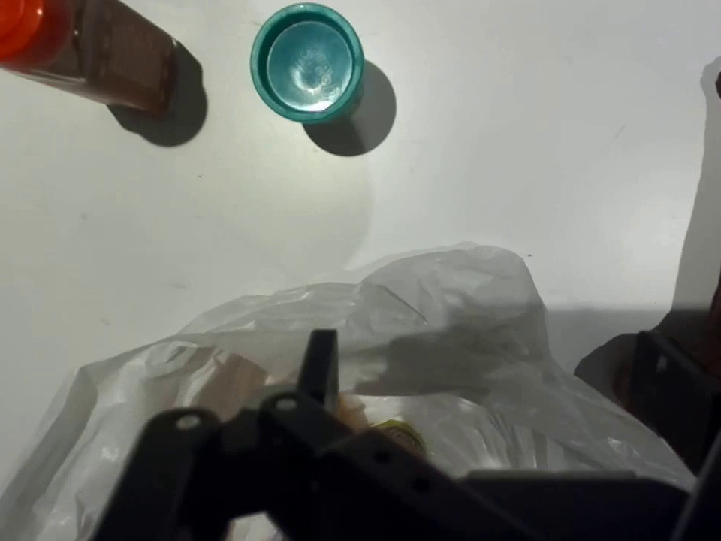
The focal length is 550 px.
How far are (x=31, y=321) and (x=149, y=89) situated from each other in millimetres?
158

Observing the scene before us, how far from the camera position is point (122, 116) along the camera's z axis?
0.313 metres

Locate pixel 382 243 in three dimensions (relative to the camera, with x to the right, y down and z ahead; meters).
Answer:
(0.012, -0.015, 0.302)

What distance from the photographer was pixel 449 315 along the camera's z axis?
0.252 metres

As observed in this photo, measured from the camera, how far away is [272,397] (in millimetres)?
116

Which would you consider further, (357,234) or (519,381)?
(357,234)

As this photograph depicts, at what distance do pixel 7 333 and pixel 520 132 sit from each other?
0.316 metres

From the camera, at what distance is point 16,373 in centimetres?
33.8

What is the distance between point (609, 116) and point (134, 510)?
10.96 inches

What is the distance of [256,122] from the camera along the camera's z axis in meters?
0.304

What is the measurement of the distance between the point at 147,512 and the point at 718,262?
0.296 m

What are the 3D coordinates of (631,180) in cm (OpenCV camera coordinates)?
(14.1, -4.7, 28.2)

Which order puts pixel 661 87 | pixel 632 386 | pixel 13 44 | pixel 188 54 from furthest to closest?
pixel 188 54
pixel 661 87
pixel 13 44
pixel 632 386

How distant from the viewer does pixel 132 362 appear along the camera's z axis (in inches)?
9.08

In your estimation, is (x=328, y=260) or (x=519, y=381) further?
(x=328, y=260)

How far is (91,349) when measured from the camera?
1.085 ft

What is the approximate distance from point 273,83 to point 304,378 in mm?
164

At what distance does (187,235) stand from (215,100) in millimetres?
76

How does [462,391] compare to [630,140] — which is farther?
[630,140]

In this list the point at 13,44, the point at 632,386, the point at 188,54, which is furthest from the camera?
the point at 188,54

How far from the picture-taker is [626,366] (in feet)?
0.938

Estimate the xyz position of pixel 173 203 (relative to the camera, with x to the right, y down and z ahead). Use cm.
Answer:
(-10.5, -3.8, 31.4)

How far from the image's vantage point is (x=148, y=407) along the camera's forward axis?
23.6cm
